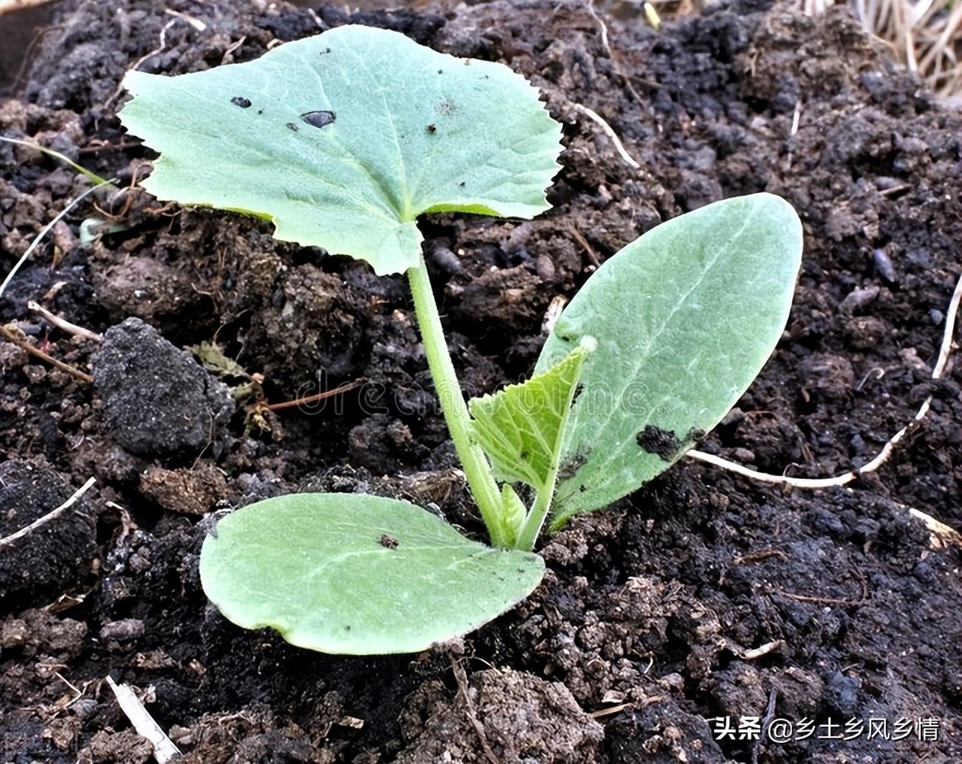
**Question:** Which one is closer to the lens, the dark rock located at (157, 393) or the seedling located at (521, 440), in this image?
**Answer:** The seedling

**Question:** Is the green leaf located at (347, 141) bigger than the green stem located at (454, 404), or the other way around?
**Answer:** The green leaf

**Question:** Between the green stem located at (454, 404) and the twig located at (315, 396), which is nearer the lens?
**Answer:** The green stem

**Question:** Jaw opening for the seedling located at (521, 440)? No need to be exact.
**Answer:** 10 centimeters

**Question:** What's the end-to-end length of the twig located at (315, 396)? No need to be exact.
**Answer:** 2 centimeters

